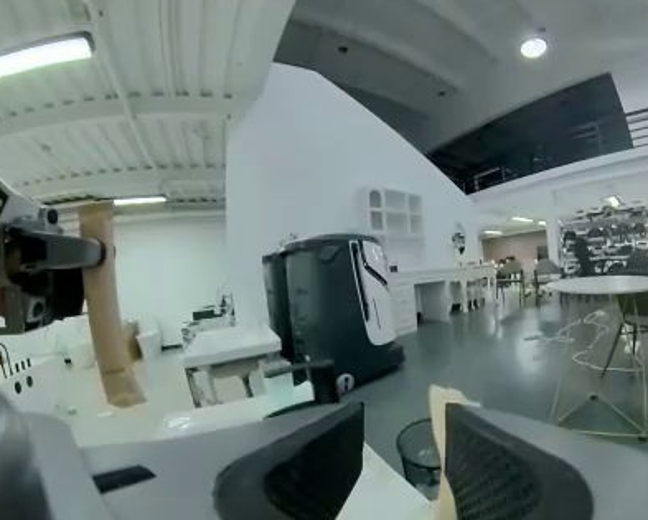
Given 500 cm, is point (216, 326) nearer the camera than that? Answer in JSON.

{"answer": true}

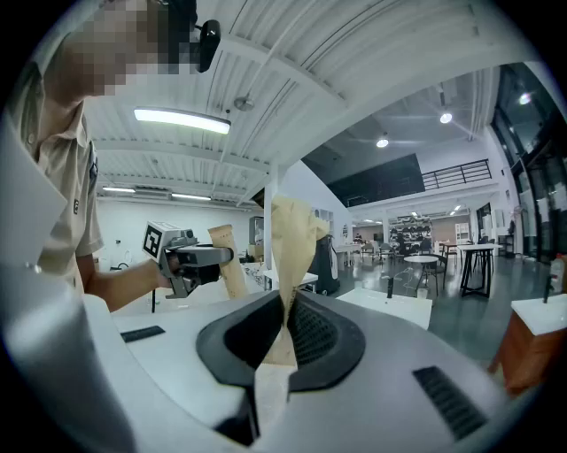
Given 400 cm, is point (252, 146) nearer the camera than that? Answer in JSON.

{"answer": true}

